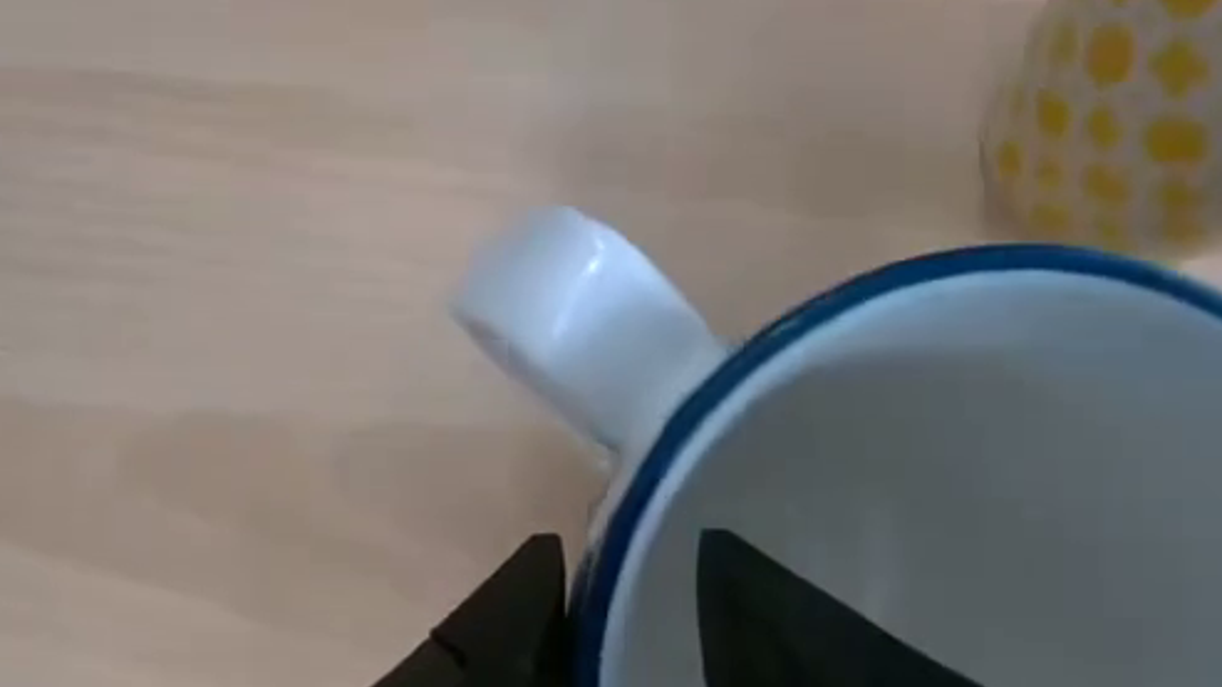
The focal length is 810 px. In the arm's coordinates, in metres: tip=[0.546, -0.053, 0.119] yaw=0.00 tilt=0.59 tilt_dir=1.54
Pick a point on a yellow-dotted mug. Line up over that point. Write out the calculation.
Yellow-dotted mug: pixel (1161, 130)
Spot straight below the gripper: (600, 592)
Gap right in the picture ≈ 0.106 m
Gap up in the picture ≈ 0.086 m
Picture right, in the arm's axes = (cos(yaw), sin(yaw)) = (cos(0.00), sin(0.00)) = (1.000, 0.000)
Picture up, in the arm's axes = (-sin(yaw), cos(yaw)) = (0.000, 1.000)
Move = gap right × picture right + gap up × picture up = 0.106 × (1.000, 0.000) + 0.086 × (0.000, 1.000) = (0.106, 0.086) m
Goal = tip + move = (0.546, -0.053) + (0.106, 0.086) = (0.652, 0.033) m
Length of the move = √(0.106² + 0.086²) = 0.136 m
Lined up before moving (within 0.02 m)? 0.136 ≥ 0.02, so no
